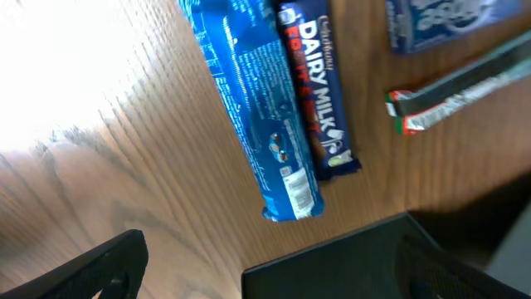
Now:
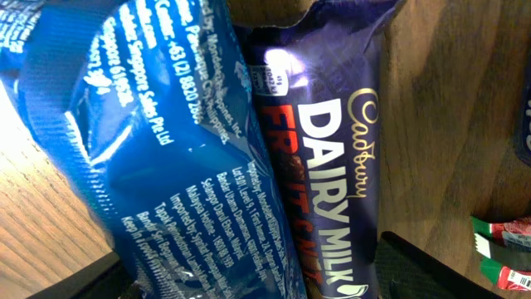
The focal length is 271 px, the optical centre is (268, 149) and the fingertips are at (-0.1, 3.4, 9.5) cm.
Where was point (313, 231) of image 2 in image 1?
[311, 93]
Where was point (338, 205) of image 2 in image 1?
[320, 74]
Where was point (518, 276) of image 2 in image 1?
[410, 121]
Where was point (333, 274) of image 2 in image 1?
[324, 122]
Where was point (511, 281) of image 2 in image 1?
[408, 129]
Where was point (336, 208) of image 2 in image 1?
[320, 75]
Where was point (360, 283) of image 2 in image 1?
[339, 128]
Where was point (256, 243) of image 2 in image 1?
[282, 79]
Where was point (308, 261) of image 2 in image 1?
[310, 117]
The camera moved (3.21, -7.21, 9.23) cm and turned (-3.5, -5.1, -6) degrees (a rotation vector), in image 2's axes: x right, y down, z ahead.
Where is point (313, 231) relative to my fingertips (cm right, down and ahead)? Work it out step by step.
In image 1: (311, 93)
Lens distortion: small
With the camera's turn undone = (311, 93) rotated by (3.5, 5.1, 6) degrees = (344, 81)
Shift in y = 81 - 231 = -150 px
Pixels from centre = 81 - 149 = -68 px
Depth = (focal length * move down - pixels from centre * move ahead) / shift = (271 * (-7.21) - (-68) * 9.23) / (-150) = (-1953.91 - (-627.64)) / (-150) = -1326.27 / (-150) = 8.8 cm
Right of the camera = (x - centre x) * depth / focal length = (313 - 268) * 8.8 / 271 = 1.5 cm
Down from the camera = (y - centre y) * depth / focal length = (231 - 149) * 8.8 / 271 = 2.7 cm
Offset = (right, down, depth) - fingertips = (1.5, 2.7, 8.8) - (-0.1, 3.4, 9.5) = (1.6, -0.7, -0.7) cm
Between the fingers? yes
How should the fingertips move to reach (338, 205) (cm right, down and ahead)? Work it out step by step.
In image 1: (320, 74)
Lens distortion: small
With the camera's turn undone = (320, 74) rotated by (3.5, 5.1, 6) degrees = (356, 61)
Shift in y = 61 - 205 = -144 px
Pixels from centre = 61 - 149 = -88 px
Depth = (focal length * move down - pixels from centre * move ahead) / shift = (271 * (-7.21) - (-88) * 9.23) / (-144) = (-1953.91 - (-812.24)) / (-144) = -1141.67 / (-144) = 7.9 cm
Right of the camera = (x - centre x) * depth / focal length = (338 - 268) * 7.9 / 271 = 2.0 cm
Down from the camera = (y - centre y) * depth / focal length = (205 - 149) * 7.9 / 271 = 1.6 cm
Offset = (right, down, depth) - fingertips = (2.0, 1.6, 7.9) - (-0.1, 3.4, 9.5) = (2.1, -1.8, -1.6) cm
Between the fingers? no
